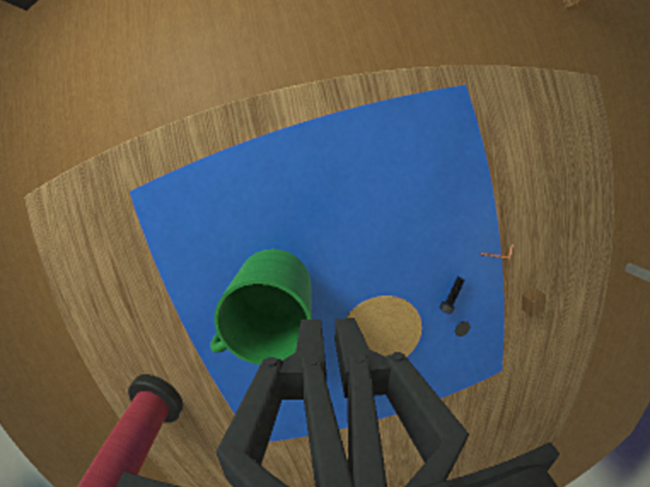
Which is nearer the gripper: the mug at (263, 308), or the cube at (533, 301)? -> the mug
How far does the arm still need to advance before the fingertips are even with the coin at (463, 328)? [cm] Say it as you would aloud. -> eighteen centimetres
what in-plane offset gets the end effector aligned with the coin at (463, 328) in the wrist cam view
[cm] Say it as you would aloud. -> right twenty centimetres, down eleven centimetres
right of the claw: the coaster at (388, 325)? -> yes
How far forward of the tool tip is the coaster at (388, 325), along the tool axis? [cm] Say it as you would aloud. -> eighteen centimetres
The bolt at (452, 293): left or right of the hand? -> right
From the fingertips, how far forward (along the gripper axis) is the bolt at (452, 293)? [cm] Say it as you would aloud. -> seventeen centimetres
